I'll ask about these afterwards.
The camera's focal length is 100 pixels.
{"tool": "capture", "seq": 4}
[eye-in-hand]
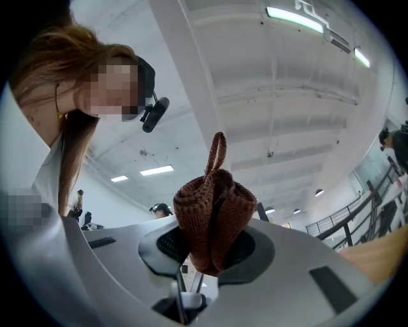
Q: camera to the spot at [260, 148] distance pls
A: Roughly 3.36 metres from the viewpoint.
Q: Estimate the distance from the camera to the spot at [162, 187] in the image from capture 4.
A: The depth is 5.56 metres.
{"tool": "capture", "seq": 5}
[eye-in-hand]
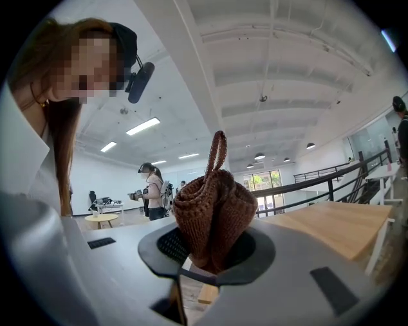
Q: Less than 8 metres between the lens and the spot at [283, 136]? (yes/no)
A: yes
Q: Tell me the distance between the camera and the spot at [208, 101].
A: I'd estimate 1.14 metres.
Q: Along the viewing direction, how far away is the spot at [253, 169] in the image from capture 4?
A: It's roughly 4.14 metres from the lens.
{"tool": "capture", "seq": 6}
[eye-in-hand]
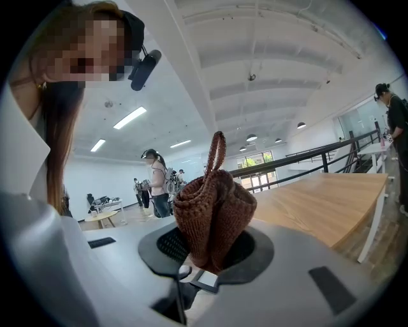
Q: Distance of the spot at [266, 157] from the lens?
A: About 7.78 metres.
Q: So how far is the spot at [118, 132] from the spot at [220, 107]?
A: I'd say 5.23 metres.
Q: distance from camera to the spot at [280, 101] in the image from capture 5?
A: 2.90 metres, roughly.
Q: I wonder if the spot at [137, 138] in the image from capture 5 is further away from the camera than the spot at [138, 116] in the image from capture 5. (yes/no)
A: yes
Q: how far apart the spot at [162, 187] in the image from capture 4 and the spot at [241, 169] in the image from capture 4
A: Around 4.61 metres, point to point.
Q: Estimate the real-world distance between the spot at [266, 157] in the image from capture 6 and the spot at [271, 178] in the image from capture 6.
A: I'd say 2.29 metres.
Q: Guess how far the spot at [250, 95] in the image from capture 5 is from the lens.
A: That's 2.82 metres.
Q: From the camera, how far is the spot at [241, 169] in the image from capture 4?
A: It's 4.10 metres away.
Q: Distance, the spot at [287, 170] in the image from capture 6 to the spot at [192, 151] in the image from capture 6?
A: The distance is about 9.21 metres.
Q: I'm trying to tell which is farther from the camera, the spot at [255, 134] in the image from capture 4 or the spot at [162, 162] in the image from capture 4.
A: The spot at [162, 162] in the image from capture 4 is the farther one.
